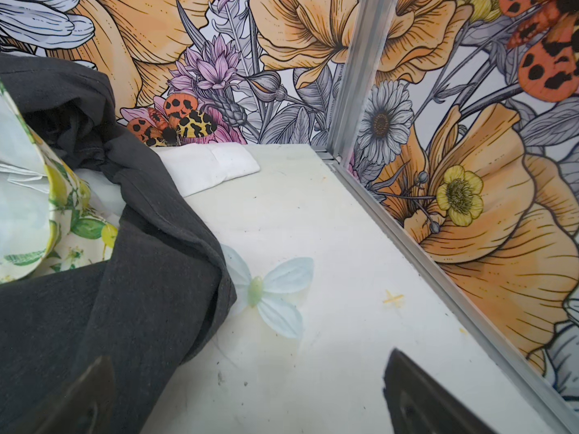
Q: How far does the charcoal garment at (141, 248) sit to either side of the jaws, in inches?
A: Left: 2.6 in.
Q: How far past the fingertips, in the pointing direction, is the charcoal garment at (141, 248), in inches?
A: Approx. 3.3 in.
